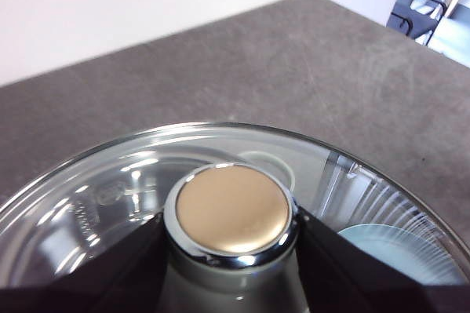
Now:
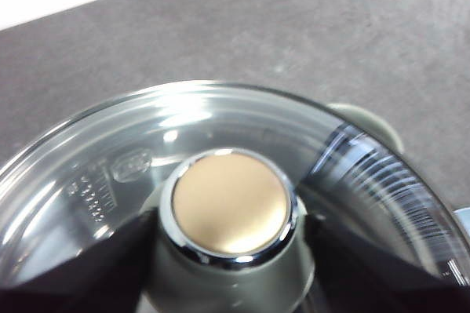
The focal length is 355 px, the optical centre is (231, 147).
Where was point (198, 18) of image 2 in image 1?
[168, 76]
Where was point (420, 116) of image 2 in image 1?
hidden
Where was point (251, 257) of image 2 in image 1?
moved
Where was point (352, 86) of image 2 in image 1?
hidden
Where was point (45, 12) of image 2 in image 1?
[42, 70]
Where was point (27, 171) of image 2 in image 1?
[41, 192]
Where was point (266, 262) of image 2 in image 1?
moved
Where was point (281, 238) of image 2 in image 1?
moved
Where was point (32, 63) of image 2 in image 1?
[31, 113]
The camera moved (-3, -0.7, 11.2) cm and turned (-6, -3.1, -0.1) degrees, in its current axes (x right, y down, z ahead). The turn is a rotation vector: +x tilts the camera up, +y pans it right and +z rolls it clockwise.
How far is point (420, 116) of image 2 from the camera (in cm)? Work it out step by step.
In image 1: hidden, so can't triangulate
Depth by eye ~ 43.0 cm
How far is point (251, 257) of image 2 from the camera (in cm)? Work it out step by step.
In image 1: it moved, so can't triangulate
Depth by eye ~ 10.6 cm
